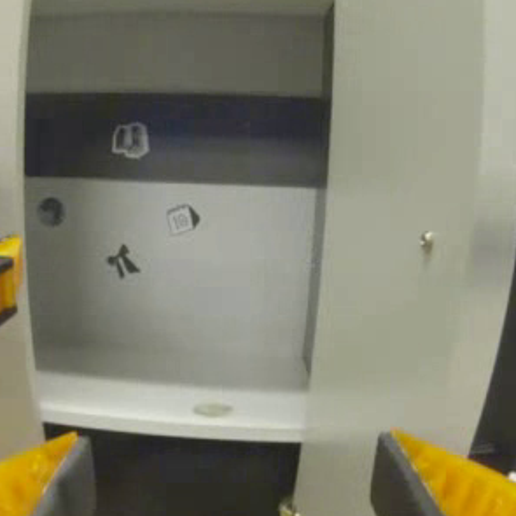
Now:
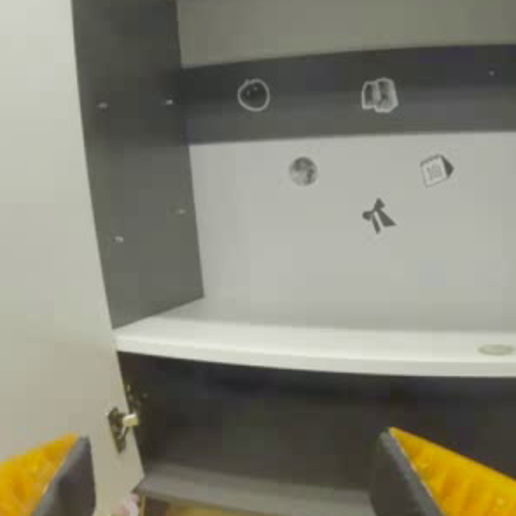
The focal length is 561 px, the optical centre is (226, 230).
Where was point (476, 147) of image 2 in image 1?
[224, 199]
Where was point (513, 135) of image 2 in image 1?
[262, 189]
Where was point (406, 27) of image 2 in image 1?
[166, 72]
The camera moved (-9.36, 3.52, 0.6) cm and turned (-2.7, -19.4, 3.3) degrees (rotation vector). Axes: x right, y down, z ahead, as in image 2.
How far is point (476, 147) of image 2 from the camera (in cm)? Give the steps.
Match in image 1: (224, 199)
Lens distortion: too large to triangulate
Depth ≈ 67.1 cm
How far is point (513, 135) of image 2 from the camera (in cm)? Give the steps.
Match in image 1: (262, 189)
Lens distortion: too large to triangulate
Depth ≈ 64.6 cm
